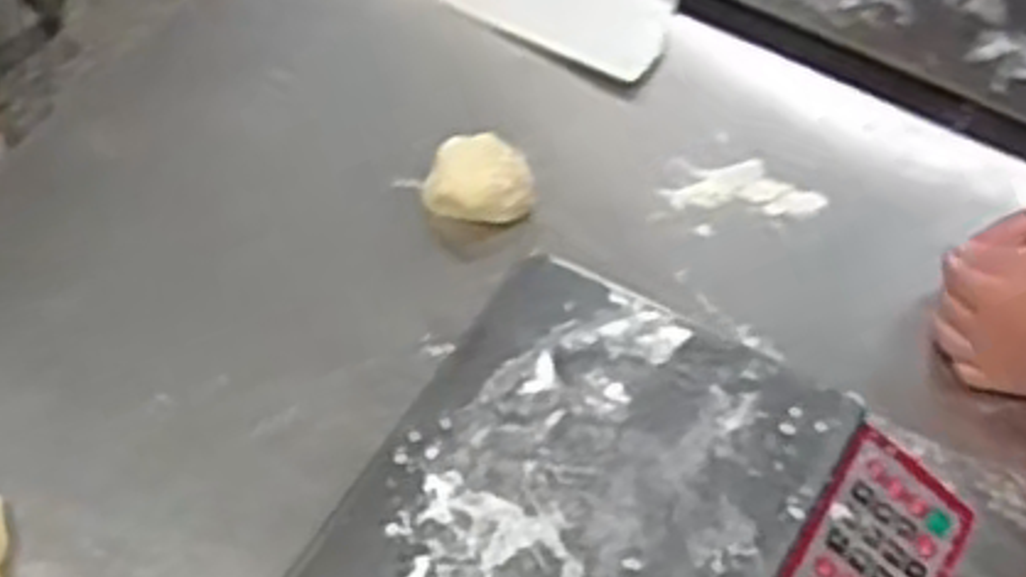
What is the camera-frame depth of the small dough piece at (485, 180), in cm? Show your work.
Opposite edges: (419, 187), (536, 187)
Actual span across the view ≈ 8.4 cm
Span in the image = 536 − 419 = 117 px
Focal length ≈ 1390 px
Distance from the camera = focal length × actual span / span in the image = 1390 × 8.4 / 117 = 99.8 cm
